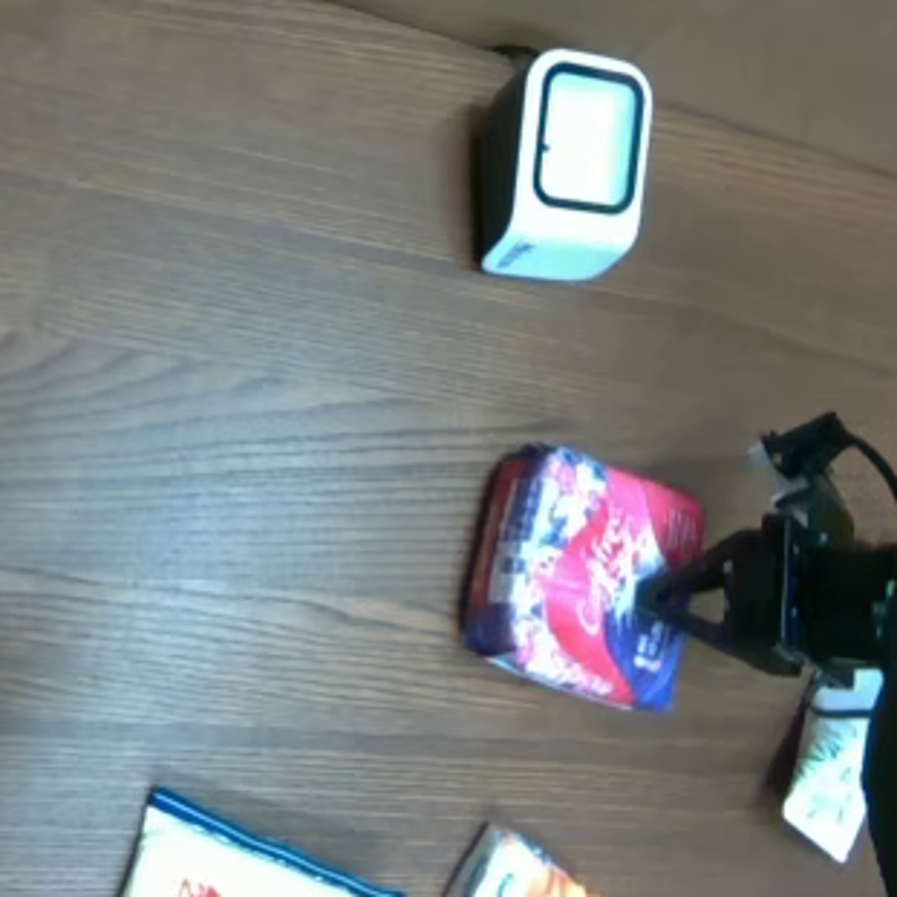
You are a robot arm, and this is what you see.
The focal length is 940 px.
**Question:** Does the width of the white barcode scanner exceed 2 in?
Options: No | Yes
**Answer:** Yes

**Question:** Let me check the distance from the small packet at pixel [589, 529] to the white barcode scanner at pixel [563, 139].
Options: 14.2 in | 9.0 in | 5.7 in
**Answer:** 9.0 in

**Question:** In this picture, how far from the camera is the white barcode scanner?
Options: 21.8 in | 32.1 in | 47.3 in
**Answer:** 21.8 in

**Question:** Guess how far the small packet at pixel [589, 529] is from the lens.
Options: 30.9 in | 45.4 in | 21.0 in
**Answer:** 21.0 in

